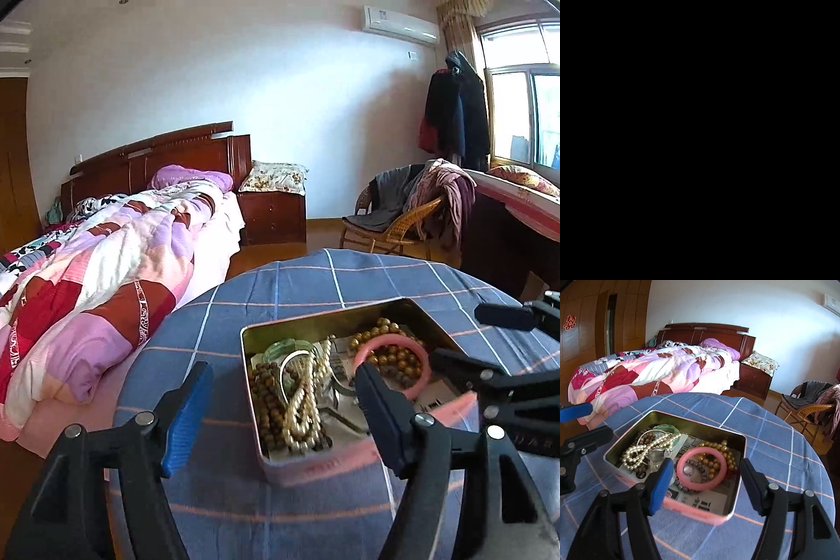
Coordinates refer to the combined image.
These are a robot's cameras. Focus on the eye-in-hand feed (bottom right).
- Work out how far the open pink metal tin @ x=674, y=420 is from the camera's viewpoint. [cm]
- 25.4 centimeters
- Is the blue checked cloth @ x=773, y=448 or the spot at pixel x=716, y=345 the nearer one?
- the blue checked cloth @ x=773, y=448
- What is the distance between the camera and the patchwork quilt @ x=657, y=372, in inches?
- 29.6 inches
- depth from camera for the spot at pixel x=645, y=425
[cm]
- 25.1 centimeters
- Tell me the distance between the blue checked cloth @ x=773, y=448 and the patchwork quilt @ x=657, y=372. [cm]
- 74.3 centimeters
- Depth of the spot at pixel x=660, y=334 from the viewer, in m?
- 2.362 meters
